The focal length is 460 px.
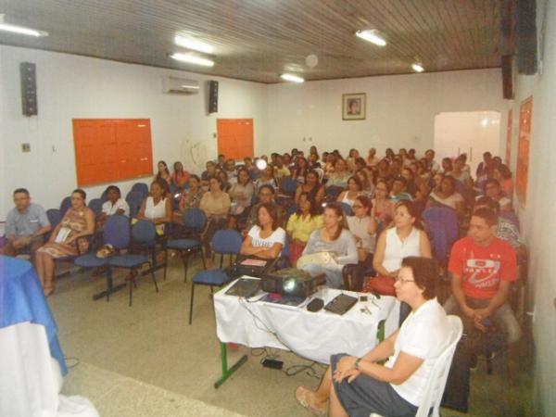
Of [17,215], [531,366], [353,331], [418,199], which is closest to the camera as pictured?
[353,331]

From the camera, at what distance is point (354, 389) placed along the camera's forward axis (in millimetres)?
2609

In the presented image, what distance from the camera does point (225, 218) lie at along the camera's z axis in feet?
23.4

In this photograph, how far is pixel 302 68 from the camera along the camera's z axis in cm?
1040

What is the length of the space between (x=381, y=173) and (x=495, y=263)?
5.86 m

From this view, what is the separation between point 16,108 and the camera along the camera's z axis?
23.2ft

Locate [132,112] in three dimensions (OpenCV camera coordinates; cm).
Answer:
(-292, -193, 922)

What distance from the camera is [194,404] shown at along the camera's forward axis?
3074mm

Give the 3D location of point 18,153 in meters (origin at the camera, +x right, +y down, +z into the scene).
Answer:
(-4.06, -0.86, 7.14)

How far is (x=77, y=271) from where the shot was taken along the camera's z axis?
6.52 meters

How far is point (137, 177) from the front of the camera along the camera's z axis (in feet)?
30.9

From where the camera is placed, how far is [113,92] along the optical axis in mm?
8758

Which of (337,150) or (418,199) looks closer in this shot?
(418,199)

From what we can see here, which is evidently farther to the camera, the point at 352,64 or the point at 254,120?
the point at 254,120

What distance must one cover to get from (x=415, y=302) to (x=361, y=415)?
70 cm

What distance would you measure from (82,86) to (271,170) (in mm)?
3733

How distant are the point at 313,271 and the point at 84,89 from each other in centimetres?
606

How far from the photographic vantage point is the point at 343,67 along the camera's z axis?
1052cm

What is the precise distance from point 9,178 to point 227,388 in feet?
17.8

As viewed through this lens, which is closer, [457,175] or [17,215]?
[17,215]

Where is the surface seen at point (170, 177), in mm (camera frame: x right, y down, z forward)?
(-2282, -656, 9664)

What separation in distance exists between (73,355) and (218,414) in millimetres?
1846

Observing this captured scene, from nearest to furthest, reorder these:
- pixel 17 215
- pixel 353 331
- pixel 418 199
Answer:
1. pixel 353 331
2. pixel 17 215
3. pixel 418 199
